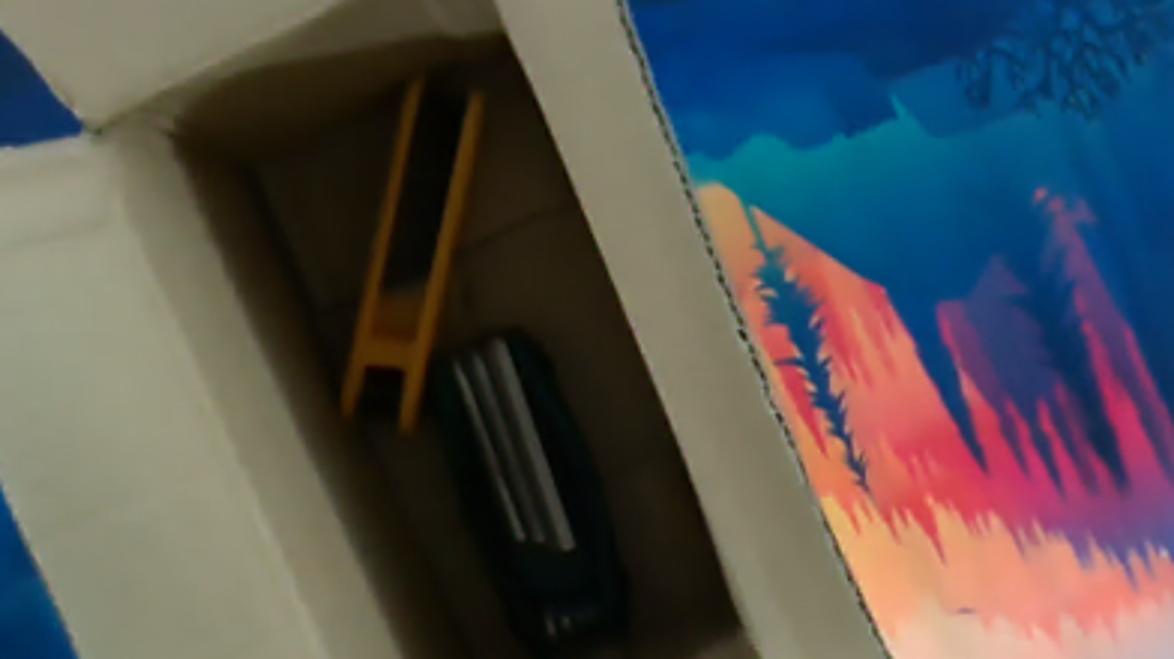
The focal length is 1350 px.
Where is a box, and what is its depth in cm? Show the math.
Location: (130, 262)
Endpoints: (16, 508), (702, 232)
Size in the image = sqrt((702 - 16)^2 + (508 - 232)^2) = 739 px
True size: about 16.5 cm
Distance from the camera = focal length * true size / size in the image = 1350 * 16.5 / 739 = 30.1 cm
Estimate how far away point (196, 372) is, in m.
0.339
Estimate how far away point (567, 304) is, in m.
0.468
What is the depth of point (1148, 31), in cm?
47.3
